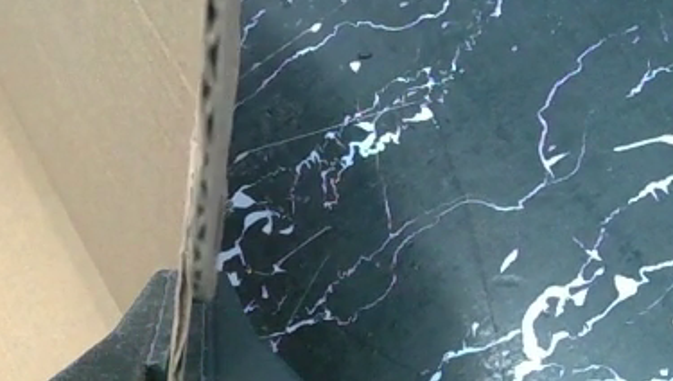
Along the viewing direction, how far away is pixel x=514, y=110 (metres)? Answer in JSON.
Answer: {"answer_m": 0.314}
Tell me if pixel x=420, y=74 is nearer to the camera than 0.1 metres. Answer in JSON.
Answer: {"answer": false}
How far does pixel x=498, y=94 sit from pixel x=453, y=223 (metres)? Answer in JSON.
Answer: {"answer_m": 0.055}
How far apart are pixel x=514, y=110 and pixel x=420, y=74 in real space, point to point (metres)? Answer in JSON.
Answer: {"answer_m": 0.040}
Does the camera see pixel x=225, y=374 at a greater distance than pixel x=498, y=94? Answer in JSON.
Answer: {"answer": false}
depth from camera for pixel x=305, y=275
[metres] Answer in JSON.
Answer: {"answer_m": 0.310}
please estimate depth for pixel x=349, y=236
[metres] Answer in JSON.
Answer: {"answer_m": 0.312}
